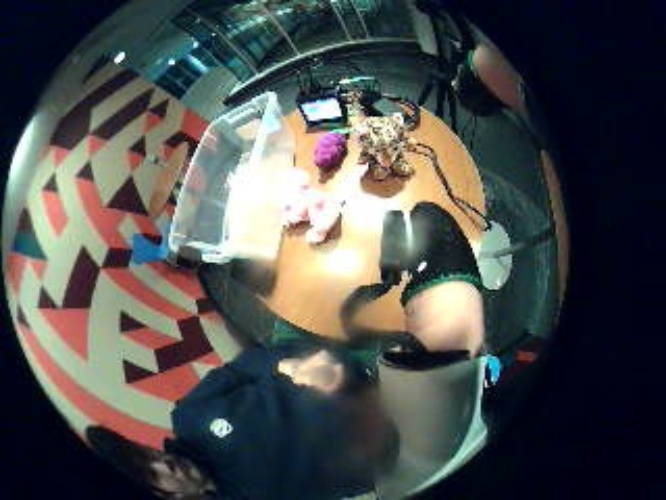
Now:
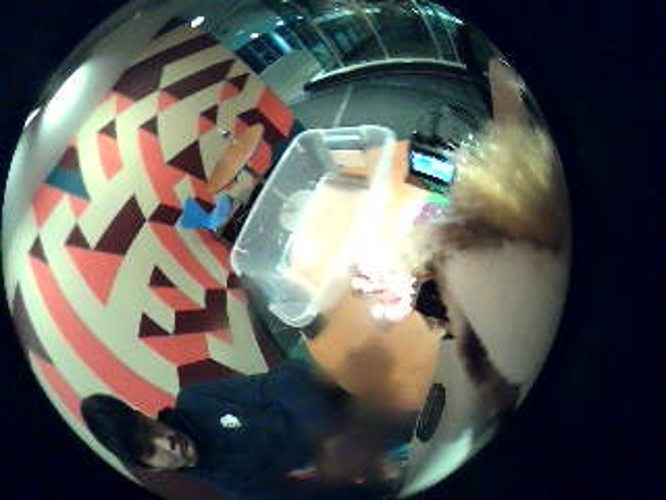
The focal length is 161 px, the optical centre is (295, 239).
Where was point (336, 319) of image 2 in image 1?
[282, 268]
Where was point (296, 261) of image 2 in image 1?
[234, 233]
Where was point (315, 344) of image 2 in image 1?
[274, 300]
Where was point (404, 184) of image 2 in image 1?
[306, 134]
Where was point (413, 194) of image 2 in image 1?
[314, 137]
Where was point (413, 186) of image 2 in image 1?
[313, 133]
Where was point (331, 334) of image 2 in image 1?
[284, 283]
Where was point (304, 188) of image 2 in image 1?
[226, 170]
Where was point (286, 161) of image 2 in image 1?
[202, 148]
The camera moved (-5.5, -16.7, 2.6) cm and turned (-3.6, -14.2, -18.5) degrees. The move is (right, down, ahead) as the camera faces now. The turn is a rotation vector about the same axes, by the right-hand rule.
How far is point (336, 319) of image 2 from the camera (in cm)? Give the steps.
Same point in image 1: (282, 268)
Lens distortion: too large to triangulate
Depth by eye ≈ 39.1 cm
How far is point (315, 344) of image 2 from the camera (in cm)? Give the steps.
Same point in image 1: (274, 300)
Lens distortion: too large to triangulate
Depth by eye ≈ 39.5 cm
